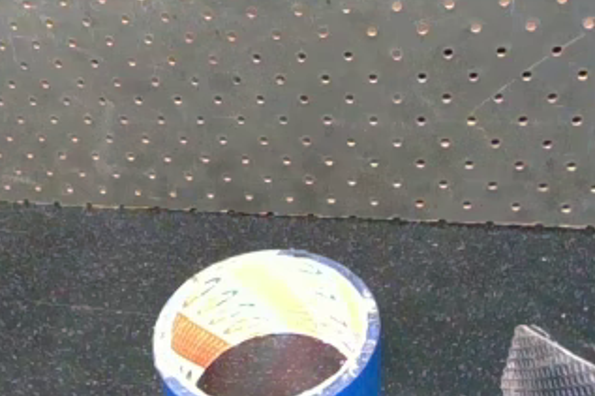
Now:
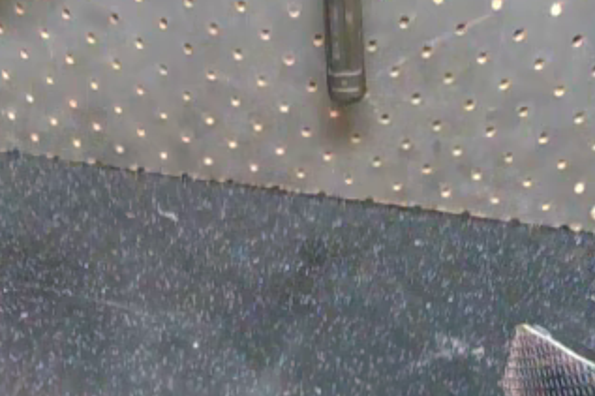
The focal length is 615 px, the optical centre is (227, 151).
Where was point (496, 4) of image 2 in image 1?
[588, 24]
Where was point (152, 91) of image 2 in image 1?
[275, 141]
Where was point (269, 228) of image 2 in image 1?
[395, 256]
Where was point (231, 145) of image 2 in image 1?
[351, 183]
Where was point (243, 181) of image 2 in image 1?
[365, 215]
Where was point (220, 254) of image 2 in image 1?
hidden
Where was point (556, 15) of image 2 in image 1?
out of view
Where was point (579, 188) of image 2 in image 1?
out of view
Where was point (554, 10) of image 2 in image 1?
out of view
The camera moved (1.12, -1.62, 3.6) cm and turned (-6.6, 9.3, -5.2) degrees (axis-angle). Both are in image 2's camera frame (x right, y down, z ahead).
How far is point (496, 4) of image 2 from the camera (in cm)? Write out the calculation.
Match in image 1: (588, 24)
Lens distortion: small
Corrected for the turn = (588, 24) rotated by (6.6, -9.3, 5.2) degrees = (484, -11)
Shift in y = -11 − 4 = -15 px
Pixels from centre = -11 − 151 = -162 px
Depth = (focal length × move down − pixels from centre × move ahead) / shift = (615 × (-1.62) − (-162) × 3.6) / (-15) = (-996.3 − (-583.2)) / (-15) = -413.1 / (-15) = 27.5 cm
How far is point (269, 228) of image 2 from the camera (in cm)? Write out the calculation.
Match in image 1: (395, 256)
Lens distortion: small
Corrected for the turn = (395, 256) rotated by (6.6, -9.3, 5.2) degrees = (283, 192)
Shift in y = 192 − 228 = -36 px
Pixels from centre = 192 − 151 = 41 px
Depth = (focal length × move down − pixels from centre × move ahead) / shift = (615 × (-1.62) − 41 × 3.6) / (-36) = (-996.3 − 147.6) / (-36) = -1143.9 / (-36) = 31.8 cm
